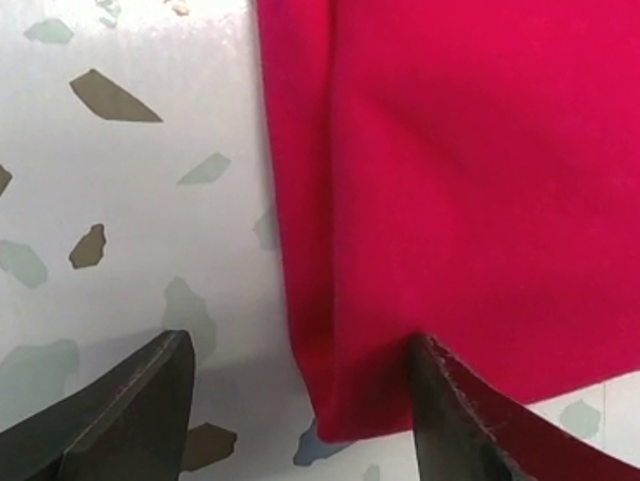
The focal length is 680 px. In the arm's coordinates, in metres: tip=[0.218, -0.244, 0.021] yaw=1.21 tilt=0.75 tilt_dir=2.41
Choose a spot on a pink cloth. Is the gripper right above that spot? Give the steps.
Pink cloth: at (573, 44)
Spot straight below the gripper: (289, 339)
Error right in the picture: about 0.061 m
Error up in the picture: about 0.066 m
Picture right, in the arm's axes = (cos(yaw), sin(yaw)) = (cos(1.21), sin(1.21)) = (0.353, 0.936)
Picture up, in the arm's axes = (-sin(yaw), cos(yaw)) = (-0.936, 0.353)
Move = error right * picture right + error up * picture up = 0.061 * (0.353, 0.936) + 0.066 * (-0.936, 0.353) = (-0.040, 0.080) m
Target = tip + move = (0.218, -0.244) + (-0.040, 0.080) = (0.178, -0.164) m
Distance to move = sqrt((-0.040)^2 + 0.080^2) = 0.089 m
Lined up (within 0.02 m)? 0.089 >= 0.02, so no
